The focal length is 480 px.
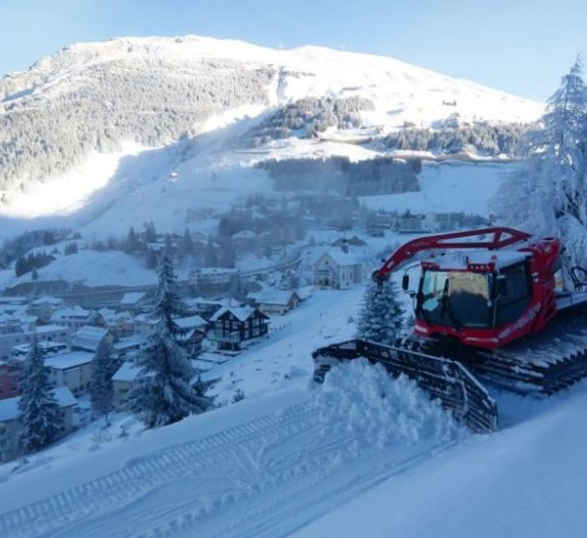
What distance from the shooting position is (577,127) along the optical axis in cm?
1572

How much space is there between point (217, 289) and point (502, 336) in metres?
58.7

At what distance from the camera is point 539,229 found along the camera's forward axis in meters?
15.5

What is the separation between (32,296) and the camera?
6373cm

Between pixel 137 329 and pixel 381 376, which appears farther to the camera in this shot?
pixel 137 329

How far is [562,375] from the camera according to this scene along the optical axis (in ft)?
23.6

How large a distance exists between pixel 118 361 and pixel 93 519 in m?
34.8

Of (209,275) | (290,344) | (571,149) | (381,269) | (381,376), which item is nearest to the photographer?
(381,376)

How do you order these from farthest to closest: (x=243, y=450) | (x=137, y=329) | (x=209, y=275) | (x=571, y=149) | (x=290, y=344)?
(x=209, y=275)
(x=137, y=329)
(x=290, y=344)
(x=571, y=149)
(x=243, y=450)

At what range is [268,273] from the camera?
228 feet

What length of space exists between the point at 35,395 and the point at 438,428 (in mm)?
22805

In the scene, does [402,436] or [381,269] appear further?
[381,269]

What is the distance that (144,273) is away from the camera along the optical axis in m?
71.3

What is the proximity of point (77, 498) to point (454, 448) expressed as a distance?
14.2ft

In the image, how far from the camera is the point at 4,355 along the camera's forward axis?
45.1 m

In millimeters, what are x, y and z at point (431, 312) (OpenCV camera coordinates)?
(2480, 781, 8616)

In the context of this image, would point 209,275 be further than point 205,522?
Yes

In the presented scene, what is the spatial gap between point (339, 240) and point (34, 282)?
45.2 meters

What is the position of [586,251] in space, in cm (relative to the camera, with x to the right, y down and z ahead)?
(938, -57, 1526)

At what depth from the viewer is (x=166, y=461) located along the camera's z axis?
5.69 metres

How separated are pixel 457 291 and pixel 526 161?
11.0m

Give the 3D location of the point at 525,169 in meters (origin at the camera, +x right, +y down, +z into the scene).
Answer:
(8.16, -3.49, 16.84)

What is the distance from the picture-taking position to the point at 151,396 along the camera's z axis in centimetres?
1504
